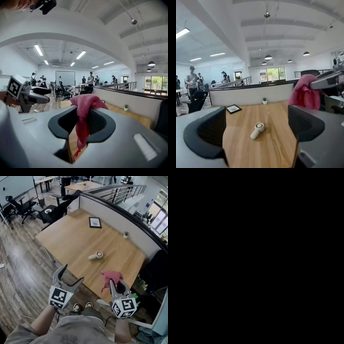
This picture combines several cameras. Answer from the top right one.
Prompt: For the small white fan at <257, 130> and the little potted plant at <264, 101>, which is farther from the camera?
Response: The more distant is the little potted plant.

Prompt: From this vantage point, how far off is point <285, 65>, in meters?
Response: Its depth is about 6.146 meters.

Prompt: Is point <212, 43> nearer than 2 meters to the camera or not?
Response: No

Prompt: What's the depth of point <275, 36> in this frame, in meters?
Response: The depth is 4.021 meters.

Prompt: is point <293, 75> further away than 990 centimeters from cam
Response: No

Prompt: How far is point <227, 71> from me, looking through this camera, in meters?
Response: About 5.012 meters from the camera.

